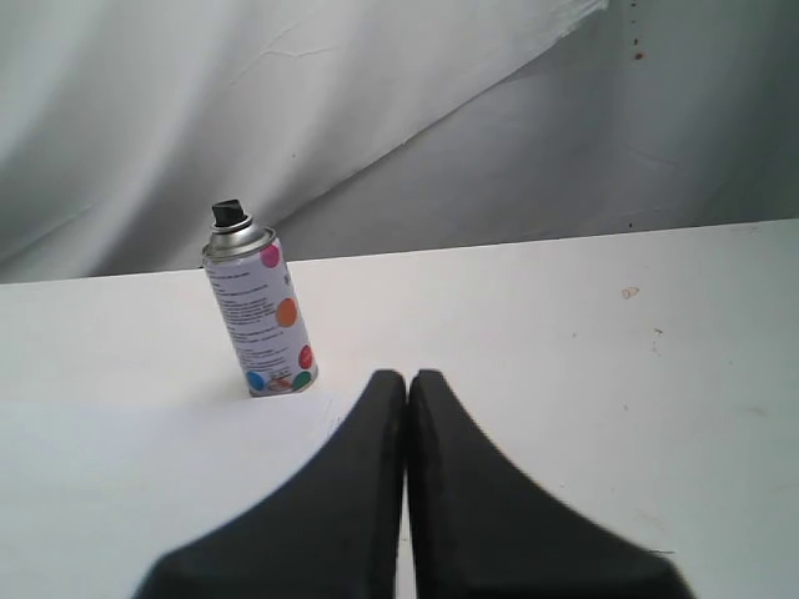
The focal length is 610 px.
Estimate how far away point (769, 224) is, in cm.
62.7
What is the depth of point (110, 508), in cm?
42.5
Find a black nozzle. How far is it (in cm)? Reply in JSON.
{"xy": [229, 212], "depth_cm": 46.2}
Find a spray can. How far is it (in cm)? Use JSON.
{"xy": [245, 267], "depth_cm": 45.7}
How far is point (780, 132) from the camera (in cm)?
86.1
